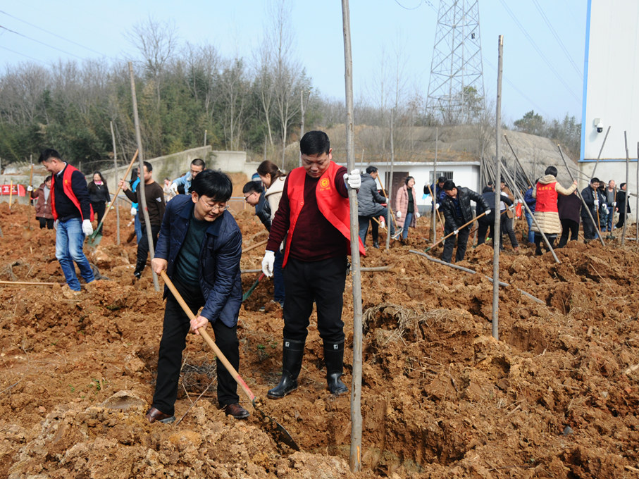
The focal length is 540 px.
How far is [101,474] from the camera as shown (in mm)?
2479

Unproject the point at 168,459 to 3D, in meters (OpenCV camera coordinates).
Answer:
(-0.74, 1.08, 2.64)

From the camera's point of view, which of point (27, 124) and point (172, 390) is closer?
point (172, 390)

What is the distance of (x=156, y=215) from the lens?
6.68m

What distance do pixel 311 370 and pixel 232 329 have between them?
110 centimetres

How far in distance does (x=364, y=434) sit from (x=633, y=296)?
4.37 m

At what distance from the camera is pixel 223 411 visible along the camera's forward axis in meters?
3.36

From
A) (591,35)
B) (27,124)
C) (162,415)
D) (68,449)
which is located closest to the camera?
(68,449)

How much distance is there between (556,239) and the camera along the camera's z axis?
431 inches

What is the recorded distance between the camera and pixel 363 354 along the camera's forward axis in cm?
428

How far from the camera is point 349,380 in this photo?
3985 millimetres

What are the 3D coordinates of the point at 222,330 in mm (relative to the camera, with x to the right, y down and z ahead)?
(-598, 561, 3306)

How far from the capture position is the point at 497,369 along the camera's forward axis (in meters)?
4.05

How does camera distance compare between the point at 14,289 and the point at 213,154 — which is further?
the point at 213,154

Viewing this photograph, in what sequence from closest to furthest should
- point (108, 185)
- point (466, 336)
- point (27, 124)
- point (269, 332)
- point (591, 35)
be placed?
1. point (466, 336)
2. point (269, 332)
3. point (591, 35)
4. point (108, 185)
5. point (27, 124)

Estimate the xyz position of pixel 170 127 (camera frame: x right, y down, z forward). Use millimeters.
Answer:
(-7320, -5499, 26437)

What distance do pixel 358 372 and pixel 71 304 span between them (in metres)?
3.49

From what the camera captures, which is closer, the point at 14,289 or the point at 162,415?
the point at 162,415

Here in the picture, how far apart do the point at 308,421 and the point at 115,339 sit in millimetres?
2455

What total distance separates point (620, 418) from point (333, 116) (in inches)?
1330

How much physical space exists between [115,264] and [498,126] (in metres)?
5.90

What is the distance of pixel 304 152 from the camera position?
133 inches

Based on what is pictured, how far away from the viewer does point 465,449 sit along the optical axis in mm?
3084
